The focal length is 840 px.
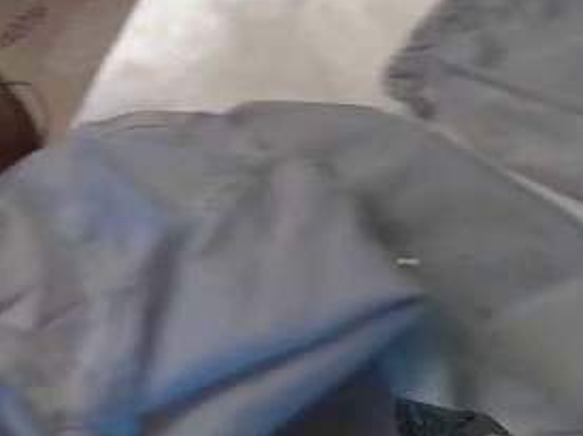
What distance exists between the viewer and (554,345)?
0.922ft

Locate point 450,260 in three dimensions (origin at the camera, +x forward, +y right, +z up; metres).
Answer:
(0.319, 0.057, -0.016)

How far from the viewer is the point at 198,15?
624 millimetres

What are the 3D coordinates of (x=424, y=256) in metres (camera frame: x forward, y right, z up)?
(0.322, 0.048, -0.014)

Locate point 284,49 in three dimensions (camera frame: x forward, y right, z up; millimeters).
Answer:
(545, -6, 108)

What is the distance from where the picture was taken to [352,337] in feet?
0.853

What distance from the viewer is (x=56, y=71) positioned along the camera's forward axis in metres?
2.293

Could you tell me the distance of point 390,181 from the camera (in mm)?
340

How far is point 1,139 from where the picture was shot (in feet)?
2.474

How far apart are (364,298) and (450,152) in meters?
0.110

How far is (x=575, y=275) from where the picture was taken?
305 millimetres

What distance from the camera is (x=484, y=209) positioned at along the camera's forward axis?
0.328 meters

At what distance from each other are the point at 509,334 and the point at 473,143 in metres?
0.136

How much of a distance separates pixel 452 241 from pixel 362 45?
0.218m

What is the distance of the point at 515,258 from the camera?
315mm
